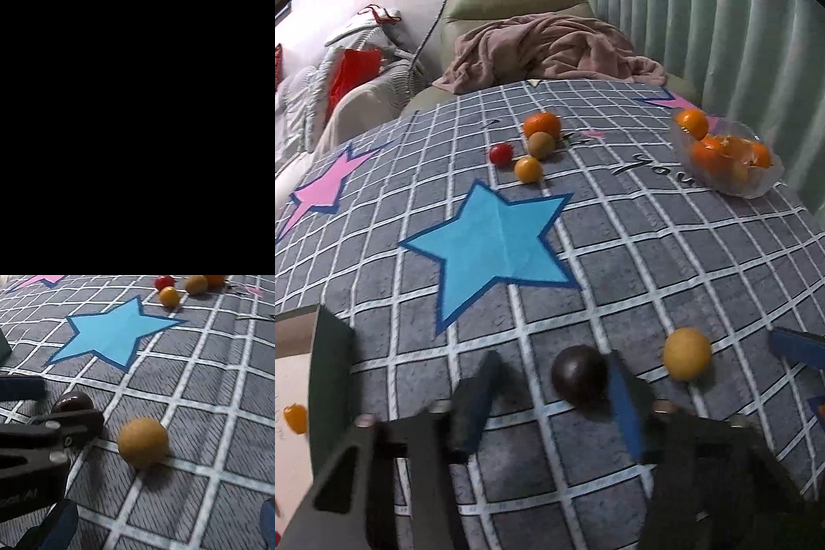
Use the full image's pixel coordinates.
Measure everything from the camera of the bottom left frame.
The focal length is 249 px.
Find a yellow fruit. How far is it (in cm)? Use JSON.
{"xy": [143, 447], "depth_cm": 12.1}
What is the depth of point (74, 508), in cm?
10.6
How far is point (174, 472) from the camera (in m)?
0.133
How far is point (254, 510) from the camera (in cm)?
11.8
